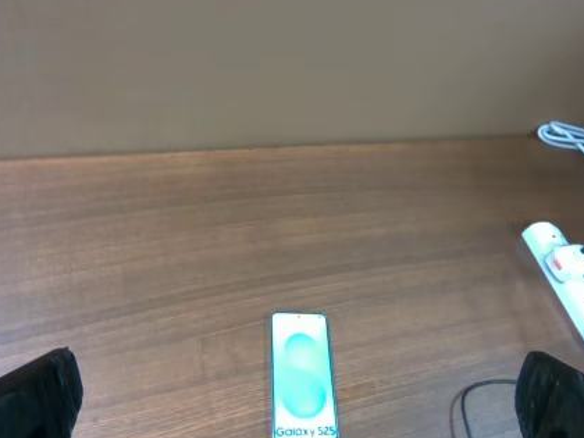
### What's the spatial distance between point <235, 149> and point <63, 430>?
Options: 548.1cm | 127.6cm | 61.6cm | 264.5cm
61.6cm

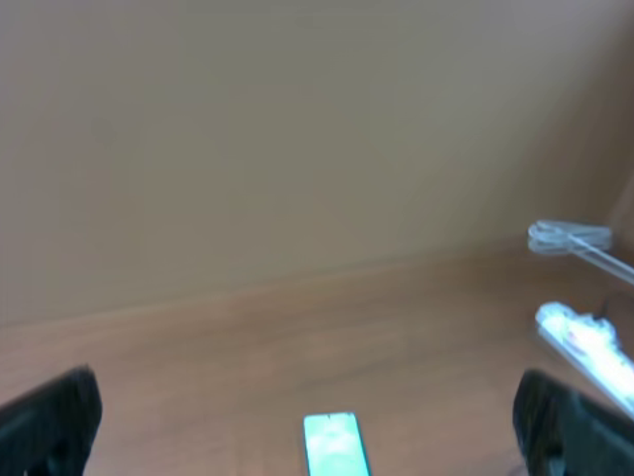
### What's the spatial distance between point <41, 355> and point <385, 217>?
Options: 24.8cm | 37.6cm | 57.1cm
57.1cm

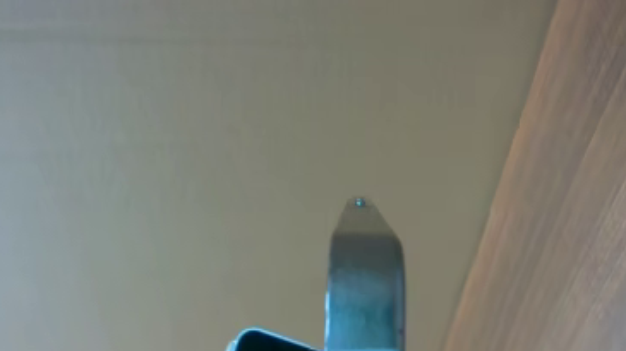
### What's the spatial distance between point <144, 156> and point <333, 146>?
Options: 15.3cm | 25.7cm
15.3cm

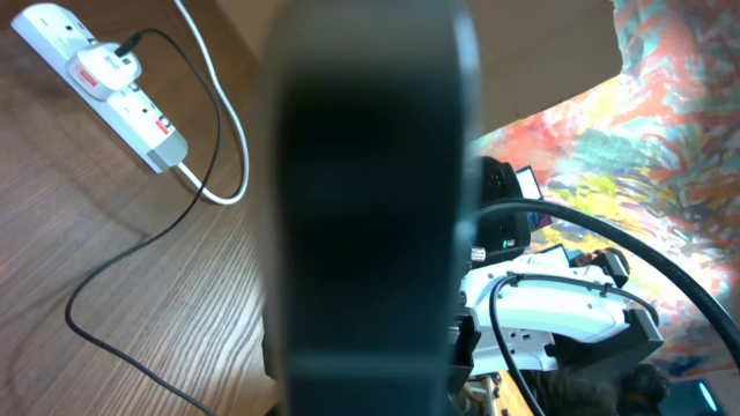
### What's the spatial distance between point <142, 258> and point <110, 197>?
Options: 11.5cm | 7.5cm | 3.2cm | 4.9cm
7.5cm

